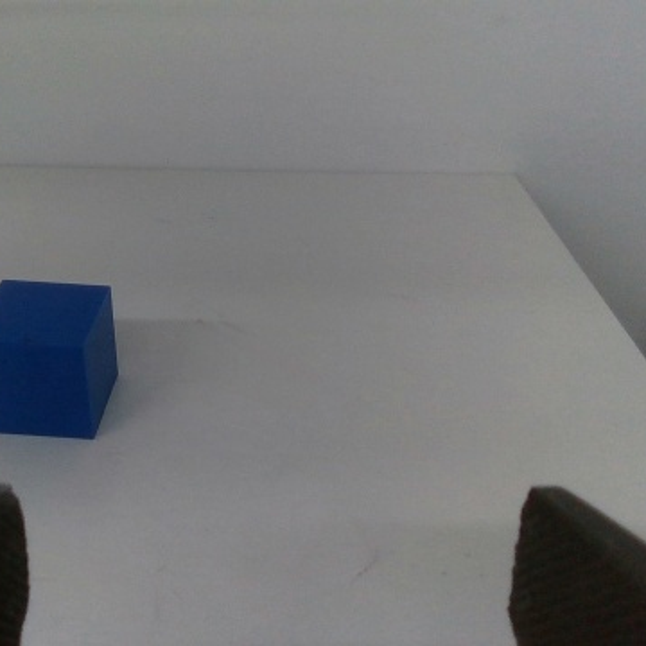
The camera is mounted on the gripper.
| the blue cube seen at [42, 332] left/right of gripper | left |
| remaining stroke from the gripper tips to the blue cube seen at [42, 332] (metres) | 0.217 |
